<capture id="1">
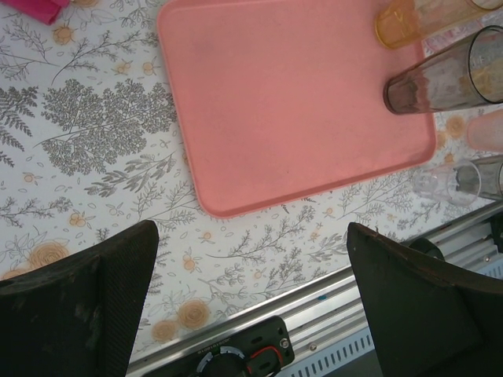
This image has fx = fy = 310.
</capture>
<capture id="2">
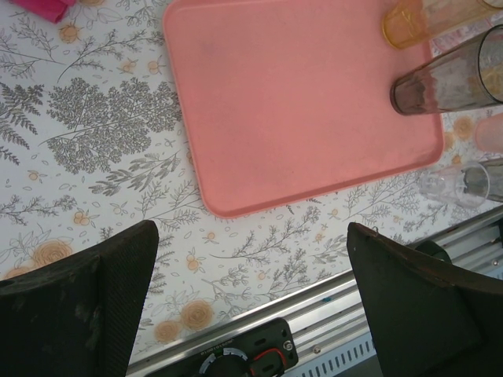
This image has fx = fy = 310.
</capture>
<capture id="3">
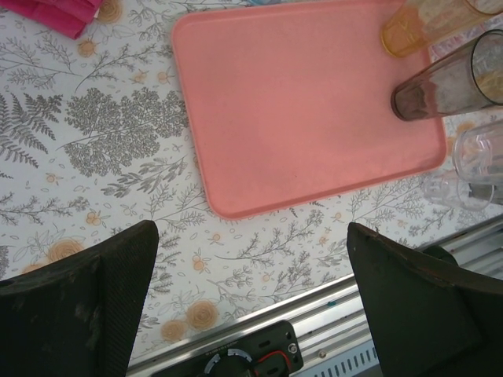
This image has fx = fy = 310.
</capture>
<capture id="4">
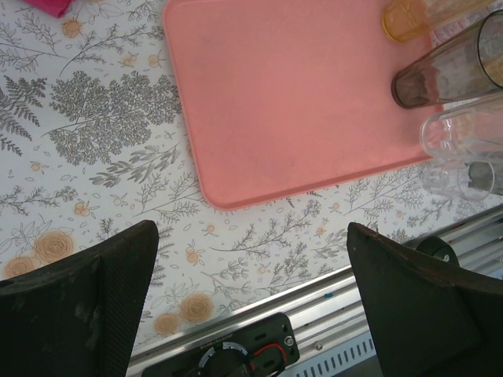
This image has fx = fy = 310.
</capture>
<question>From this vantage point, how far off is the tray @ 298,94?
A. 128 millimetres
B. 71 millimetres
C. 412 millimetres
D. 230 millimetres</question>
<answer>C</answer>
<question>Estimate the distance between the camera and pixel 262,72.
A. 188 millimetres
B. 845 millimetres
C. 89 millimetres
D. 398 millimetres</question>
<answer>D</answer>
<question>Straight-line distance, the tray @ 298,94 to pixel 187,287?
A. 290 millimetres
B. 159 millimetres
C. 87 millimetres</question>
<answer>A</answer>
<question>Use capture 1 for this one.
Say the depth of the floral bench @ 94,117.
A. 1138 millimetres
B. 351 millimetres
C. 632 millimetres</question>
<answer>B</answer>
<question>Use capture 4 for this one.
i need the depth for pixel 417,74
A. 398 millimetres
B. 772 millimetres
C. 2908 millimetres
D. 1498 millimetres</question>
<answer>A</answer>
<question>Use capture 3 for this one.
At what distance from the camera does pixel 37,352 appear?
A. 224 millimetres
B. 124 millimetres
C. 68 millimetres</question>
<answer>C</answer>
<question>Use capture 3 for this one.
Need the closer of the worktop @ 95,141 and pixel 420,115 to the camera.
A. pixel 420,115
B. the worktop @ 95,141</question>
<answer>B</answer>
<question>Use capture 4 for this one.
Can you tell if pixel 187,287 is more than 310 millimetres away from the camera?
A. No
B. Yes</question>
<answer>B</answer>
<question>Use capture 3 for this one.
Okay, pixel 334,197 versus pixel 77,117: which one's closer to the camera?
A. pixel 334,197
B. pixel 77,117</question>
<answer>B</answer>
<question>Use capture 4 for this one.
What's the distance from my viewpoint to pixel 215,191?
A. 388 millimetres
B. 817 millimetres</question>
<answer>A</answer>
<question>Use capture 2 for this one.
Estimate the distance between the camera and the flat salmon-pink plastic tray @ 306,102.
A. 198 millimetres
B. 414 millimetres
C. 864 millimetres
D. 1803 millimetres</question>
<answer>B</answer>
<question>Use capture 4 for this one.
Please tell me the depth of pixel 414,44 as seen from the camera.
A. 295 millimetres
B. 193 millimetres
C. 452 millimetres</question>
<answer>C</answer>
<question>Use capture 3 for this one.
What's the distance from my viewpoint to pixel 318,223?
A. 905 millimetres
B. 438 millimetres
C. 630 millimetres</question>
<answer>B</answer>
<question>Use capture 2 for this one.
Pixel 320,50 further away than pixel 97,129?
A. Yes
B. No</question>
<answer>A</answer>
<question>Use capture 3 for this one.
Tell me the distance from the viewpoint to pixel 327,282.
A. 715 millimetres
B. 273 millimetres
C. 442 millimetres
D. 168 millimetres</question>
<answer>C</answer>
